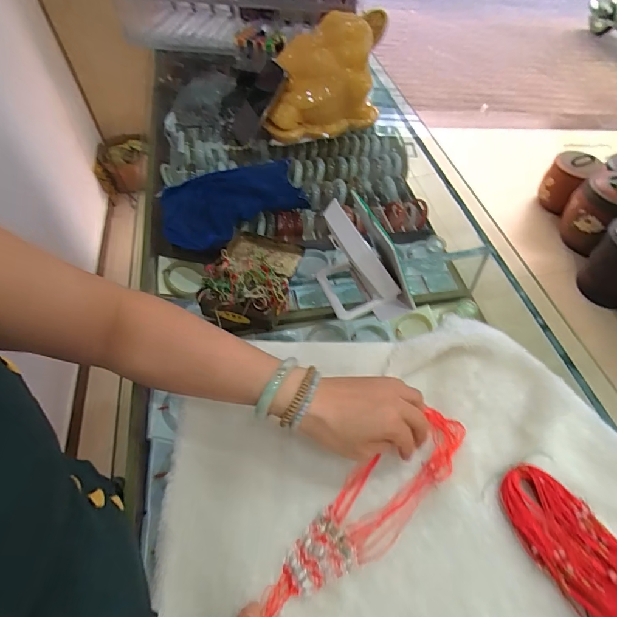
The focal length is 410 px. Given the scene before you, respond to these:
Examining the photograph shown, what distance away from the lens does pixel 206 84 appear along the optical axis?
101.2cm

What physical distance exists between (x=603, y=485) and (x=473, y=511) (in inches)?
5.73

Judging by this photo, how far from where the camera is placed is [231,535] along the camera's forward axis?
1.367 ft

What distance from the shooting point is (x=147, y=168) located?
6.401 ft

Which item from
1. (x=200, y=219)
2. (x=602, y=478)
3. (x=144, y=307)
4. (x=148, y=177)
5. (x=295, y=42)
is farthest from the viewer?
(x=148, y=177)

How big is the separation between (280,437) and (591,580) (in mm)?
314

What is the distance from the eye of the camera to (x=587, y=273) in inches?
65.16

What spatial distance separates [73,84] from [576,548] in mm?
2162

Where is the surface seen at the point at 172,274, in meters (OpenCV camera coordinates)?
(-0.230, -0.060, 0.704)

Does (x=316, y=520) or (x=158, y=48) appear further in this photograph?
(x=158, y=48)

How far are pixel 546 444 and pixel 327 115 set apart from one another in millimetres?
684

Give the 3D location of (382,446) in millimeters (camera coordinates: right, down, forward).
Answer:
(72, 132, 392)

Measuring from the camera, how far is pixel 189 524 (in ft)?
1.38

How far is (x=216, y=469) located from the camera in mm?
448

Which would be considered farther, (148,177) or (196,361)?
(148,177)

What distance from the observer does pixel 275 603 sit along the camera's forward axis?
0.37 meters

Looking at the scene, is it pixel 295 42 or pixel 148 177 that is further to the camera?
pixel 148 177

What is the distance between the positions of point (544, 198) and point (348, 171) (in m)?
1.56

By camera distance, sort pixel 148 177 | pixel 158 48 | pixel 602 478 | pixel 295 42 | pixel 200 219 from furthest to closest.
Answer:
pixel 148 177 > pixel 158 48 > pixel 295 42 > pixel 200 219 > pixel 602 478

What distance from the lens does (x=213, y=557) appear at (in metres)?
0.41

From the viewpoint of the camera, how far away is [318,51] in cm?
76.3

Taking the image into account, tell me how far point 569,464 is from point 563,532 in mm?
76

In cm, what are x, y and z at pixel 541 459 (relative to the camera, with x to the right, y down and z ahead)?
(24.8, 15.9, 42.2)
